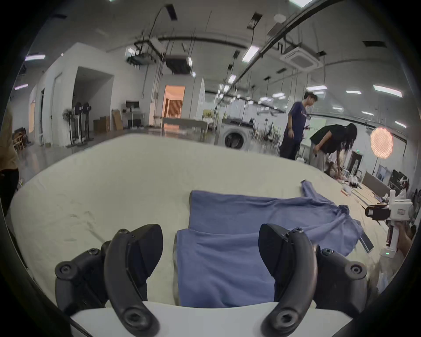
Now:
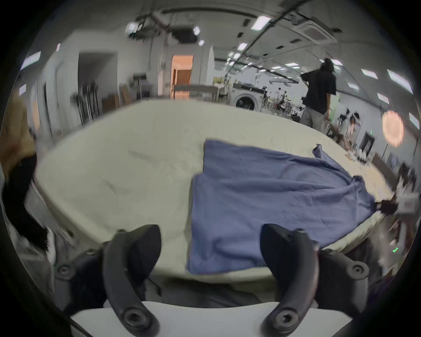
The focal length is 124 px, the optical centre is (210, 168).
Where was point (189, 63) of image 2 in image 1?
[181, 93]
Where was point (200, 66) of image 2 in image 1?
[192, 97]
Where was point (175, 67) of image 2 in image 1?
[167, 96]
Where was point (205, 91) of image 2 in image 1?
[194, 125]
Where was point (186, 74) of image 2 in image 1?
[178, 104]
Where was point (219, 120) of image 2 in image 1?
[206, 173]
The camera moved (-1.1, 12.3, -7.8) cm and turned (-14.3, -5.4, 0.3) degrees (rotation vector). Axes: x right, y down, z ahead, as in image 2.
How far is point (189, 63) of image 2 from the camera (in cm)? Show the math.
Same point in image 1: (181, 93)
Lens distortion: too large to triangulate
Depth ≈ 498.2 cm
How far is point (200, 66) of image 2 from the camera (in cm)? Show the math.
Same point in image 1: (192, 97)
Lens distortion: too large to triangulate
Depth ≈ 503.7 cm
